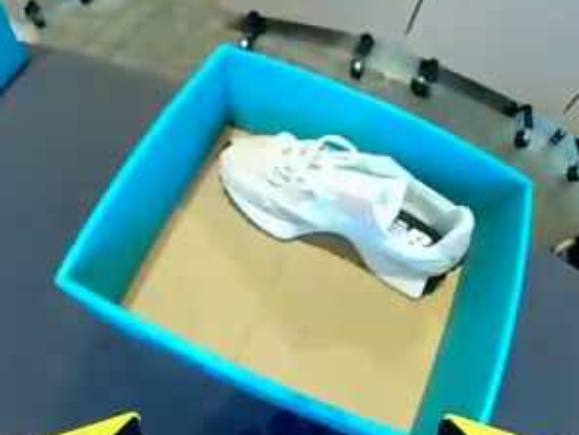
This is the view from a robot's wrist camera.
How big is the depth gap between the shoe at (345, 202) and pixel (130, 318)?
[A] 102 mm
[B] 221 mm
[A]
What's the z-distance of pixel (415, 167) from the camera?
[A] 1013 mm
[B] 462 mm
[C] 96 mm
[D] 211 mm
[B]
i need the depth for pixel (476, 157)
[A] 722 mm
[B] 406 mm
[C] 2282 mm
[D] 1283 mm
[B]
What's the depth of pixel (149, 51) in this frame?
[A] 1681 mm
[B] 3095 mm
[A]
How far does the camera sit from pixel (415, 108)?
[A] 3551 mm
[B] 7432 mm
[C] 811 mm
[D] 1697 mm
[D]
